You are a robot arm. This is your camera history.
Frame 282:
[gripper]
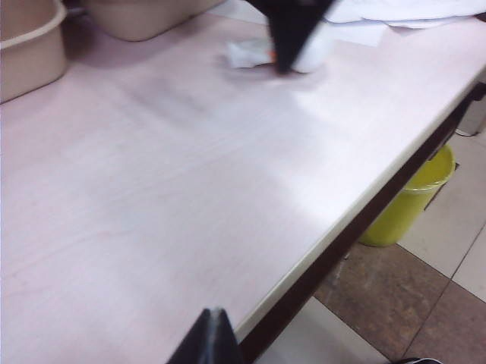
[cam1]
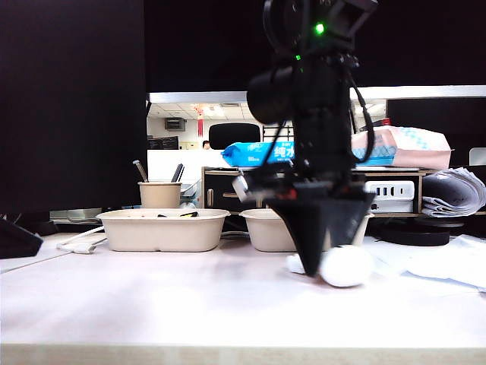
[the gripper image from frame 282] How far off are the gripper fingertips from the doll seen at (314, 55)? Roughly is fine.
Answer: 244 millimetres.
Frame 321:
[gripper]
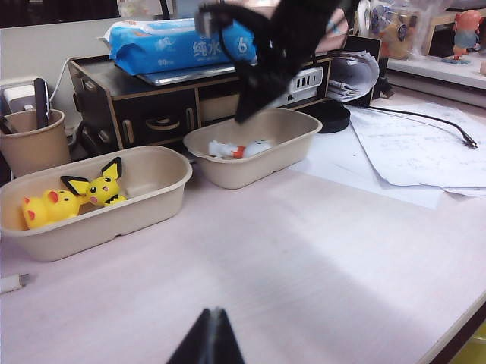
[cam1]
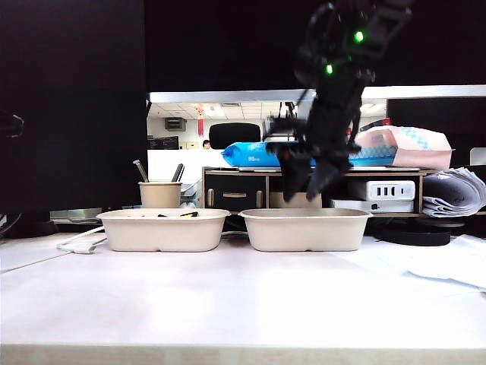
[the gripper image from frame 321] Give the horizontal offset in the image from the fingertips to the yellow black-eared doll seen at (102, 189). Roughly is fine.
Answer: Left by 144 millimetres.
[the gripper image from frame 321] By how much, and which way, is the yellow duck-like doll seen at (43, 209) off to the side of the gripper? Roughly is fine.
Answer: Left by 191 millimetres.
